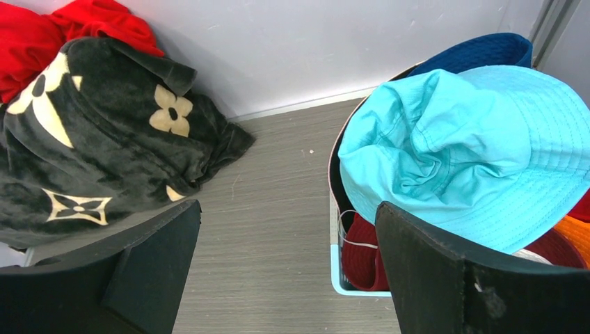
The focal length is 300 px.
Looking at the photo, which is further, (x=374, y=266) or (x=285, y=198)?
(x=285, y=198)

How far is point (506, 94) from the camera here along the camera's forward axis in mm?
276

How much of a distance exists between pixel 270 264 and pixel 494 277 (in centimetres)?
48.1

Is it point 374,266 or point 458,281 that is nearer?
point 458,281

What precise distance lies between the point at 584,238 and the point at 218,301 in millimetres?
494

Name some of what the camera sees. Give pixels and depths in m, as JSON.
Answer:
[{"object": "bright red cloth", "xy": [42, 35], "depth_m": 0.451}, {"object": "orange hat", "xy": [574, 233], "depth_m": 0.277}, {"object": "teal hat", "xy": [459, 149], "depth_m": 0.314}, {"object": "maroon hat", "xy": [362, 254], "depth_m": 0.417}, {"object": "royal blue hat", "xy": [480, 52], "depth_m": 0.365}]

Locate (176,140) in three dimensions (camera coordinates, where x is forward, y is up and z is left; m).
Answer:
(0.525, 0.053, 0.201)

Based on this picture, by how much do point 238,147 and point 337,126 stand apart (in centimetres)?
20.5

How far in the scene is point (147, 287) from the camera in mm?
95

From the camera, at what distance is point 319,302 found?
0.466m

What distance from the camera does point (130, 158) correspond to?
0.507m

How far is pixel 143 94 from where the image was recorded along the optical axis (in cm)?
47.2

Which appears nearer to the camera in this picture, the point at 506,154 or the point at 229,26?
the point at 506,154

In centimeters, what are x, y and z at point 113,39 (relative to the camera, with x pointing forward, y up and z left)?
(43.3, 19.1, 25.8)

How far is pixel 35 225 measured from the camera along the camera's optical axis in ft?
1.971

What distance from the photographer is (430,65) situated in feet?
1.254

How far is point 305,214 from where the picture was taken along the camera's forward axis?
0.535 m

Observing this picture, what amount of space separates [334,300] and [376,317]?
0.065 m
